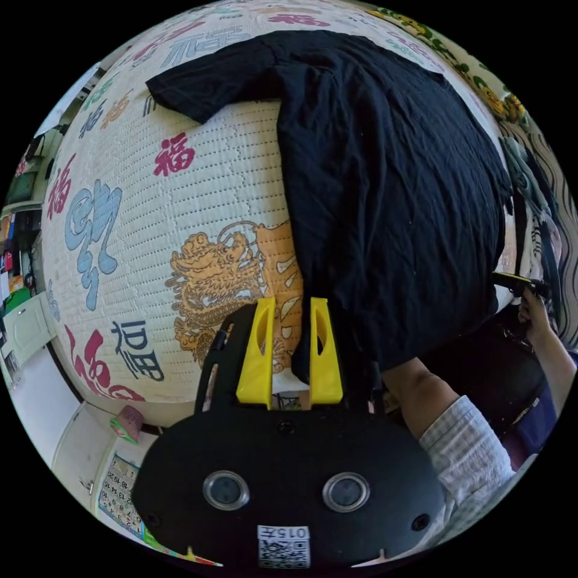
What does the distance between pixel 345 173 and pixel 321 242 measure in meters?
0.067

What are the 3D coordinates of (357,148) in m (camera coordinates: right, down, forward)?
(0.060, -0.132, 0.111)

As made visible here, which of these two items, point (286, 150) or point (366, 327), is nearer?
point (286, 150)

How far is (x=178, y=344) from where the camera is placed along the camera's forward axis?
0.471 ft

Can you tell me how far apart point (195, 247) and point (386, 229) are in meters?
0.175

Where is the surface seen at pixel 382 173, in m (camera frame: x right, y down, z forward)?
(0.085, -0.113, 0.119)

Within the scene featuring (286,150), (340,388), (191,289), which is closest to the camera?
(340,388)

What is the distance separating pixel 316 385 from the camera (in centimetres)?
6.5

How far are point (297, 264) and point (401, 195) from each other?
0.426ft

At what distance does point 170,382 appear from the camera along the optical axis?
5.95 inches

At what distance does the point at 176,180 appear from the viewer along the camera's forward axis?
0.346 ft

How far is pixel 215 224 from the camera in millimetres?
125

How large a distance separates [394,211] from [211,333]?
0.702ft

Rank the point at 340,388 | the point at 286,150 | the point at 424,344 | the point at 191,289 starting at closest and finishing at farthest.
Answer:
the point at 340,388, the point at 286,150, the point at 191,289, the point at 424,344

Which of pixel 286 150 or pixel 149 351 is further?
pixel 149 351

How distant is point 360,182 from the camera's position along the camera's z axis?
0.123 meters

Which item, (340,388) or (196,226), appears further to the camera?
(196,226)

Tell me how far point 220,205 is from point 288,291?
0.095 metres

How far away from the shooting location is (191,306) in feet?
0.460

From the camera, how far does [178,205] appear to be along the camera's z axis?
0.113 metres

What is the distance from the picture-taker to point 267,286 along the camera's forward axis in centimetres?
14.8

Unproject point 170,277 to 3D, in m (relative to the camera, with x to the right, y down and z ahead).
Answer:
(-0.110, -0.015, 0.130)

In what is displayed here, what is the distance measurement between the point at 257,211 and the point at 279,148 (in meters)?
0.060
